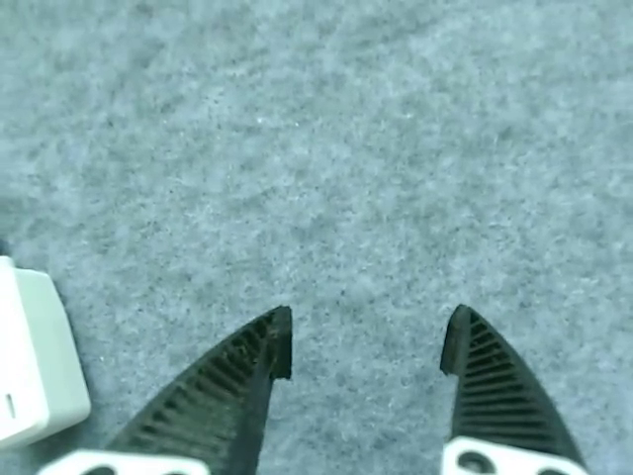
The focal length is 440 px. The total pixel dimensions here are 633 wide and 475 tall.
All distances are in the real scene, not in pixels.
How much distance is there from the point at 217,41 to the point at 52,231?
84 mm

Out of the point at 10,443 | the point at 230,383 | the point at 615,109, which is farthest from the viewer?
the point at 615,109

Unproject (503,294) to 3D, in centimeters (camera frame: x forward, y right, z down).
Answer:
(13.6, 5.3, 1.7)

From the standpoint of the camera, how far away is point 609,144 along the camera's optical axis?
0.14 metres

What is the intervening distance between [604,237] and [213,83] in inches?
5.26

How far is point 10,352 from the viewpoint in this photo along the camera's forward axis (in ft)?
0.40

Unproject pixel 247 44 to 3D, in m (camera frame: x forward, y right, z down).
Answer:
(0.151, -0.027, -0.065)

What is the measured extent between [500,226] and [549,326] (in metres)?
0.03

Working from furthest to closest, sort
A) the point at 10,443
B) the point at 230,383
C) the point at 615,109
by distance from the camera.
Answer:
1. the point at 615,109
2. the point at 10,443
3. the point at 230,383

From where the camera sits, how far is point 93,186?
149mm

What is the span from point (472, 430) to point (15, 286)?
128 mm

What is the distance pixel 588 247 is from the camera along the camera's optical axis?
135 mm

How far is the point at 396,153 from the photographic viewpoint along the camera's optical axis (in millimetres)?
143

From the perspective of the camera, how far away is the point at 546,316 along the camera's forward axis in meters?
0.13

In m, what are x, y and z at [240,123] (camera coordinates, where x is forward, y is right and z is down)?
(0.148, -0.029, -0.038)

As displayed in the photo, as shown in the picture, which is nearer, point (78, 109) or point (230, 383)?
point (230, 383)

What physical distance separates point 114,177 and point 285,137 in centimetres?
5.9

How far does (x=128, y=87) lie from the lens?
152mm

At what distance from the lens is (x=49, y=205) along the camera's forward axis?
15.0cm

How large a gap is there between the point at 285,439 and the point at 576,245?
106 millimetres

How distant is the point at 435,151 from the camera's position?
0.466 ft

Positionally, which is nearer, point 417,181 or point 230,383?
point 230,383
